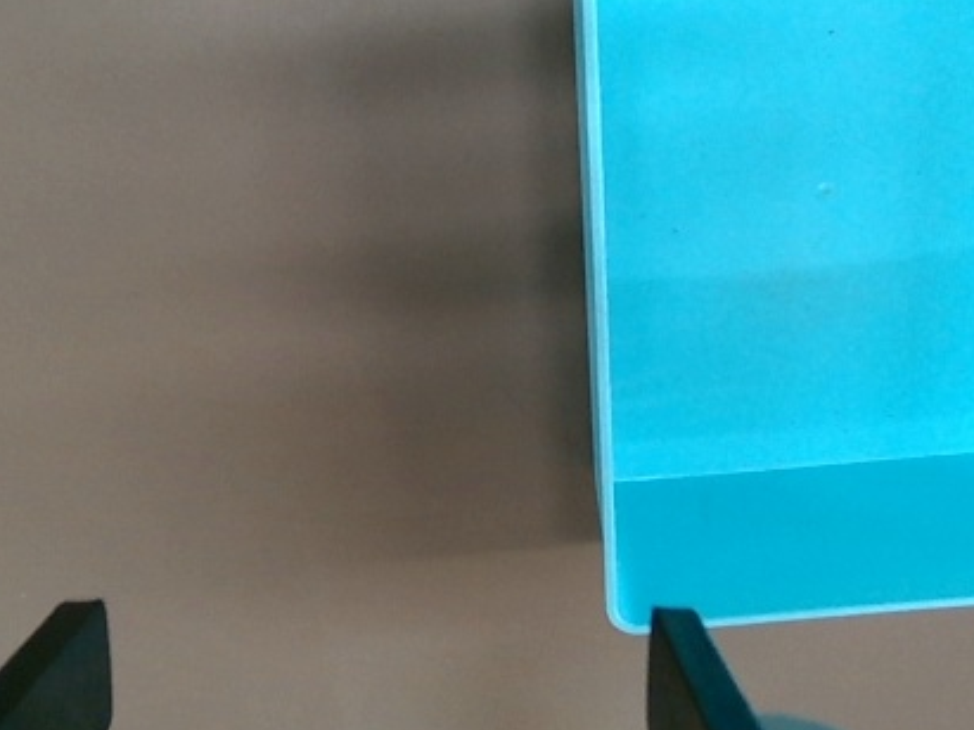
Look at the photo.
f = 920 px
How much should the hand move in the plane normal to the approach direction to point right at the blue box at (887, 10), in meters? 0.201 meters right, 0.155 meters up
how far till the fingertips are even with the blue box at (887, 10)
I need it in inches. around 9.6 inches
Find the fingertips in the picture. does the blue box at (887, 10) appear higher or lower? higher
